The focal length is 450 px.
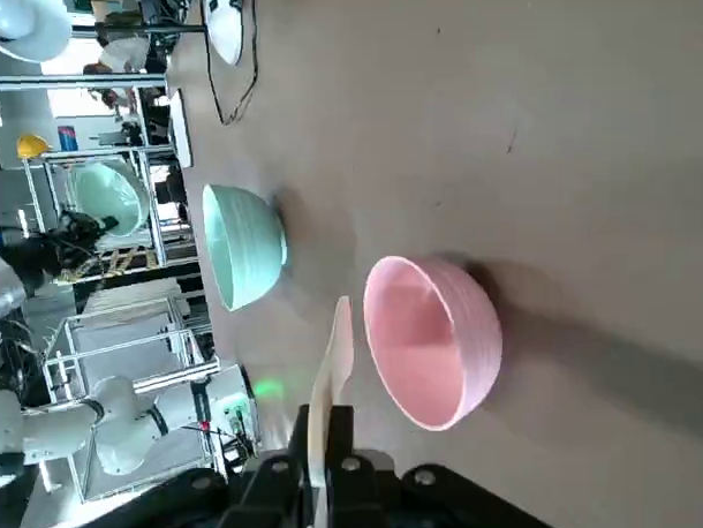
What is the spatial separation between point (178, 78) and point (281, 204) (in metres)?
0.95

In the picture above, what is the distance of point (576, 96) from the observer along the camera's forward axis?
0.720ft

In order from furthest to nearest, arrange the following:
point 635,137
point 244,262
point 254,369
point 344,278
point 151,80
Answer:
point 151,80, point 254,369, point 244,262, point 344,278, point 635,137

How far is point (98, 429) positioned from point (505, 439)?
1.08 meters

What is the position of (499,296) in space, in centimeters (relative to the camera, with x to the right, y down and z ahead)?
(9.8, 2.2, 29.4)

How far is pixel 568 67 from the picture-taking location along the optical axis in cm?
22.0

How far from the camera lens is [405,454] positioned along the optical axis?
1.518 ft

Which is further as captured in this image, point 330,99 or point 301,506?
point 330,99

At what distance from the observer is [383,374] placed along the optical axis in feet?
1.13

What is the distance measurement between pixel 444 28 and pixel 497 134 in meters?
0.09

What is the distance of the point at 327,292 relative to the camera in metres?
0.57

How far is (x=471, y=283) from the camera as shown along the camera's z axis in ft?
0.93

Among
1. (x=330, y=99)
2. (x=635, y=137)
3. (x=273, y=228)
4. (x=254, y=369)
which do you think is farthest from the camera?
(x=254, y=369)

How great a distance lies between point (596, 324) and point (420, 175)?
0.563 ft

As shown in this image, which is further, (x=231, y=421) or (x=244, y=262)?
(x=231, y=421)

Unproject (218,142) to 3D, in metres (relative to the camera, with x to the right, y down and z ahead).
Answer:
(-0.304, -0.278, 1.021)

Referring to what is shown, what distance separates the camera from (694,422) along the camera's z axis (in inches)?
7.76

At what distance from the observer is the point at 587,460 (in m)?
0.25

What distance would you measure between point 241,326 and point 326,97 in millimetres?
846

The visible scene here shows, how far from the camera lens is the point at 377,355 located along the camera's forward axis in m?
0.35

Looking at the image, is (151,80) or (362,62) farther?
(151,80)

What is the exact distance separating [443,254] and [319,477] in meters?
0.24

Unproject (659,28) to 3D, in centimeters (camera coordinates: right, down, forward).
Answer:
(12.6, -9.7, 18.2)
